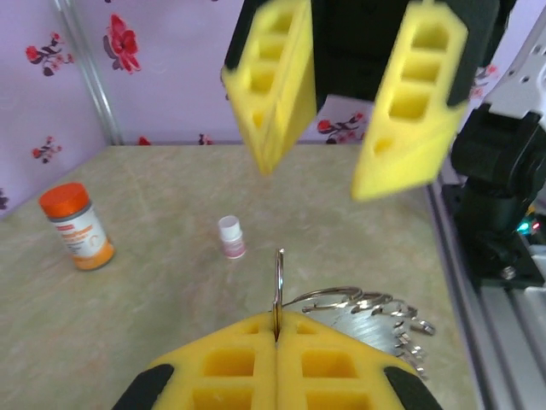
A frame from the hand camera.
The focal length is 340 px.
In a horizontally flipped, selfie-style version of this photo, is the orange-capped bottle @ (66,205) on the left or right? right
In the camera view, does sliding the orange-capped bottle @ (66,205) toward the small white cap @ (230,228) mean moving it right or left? right
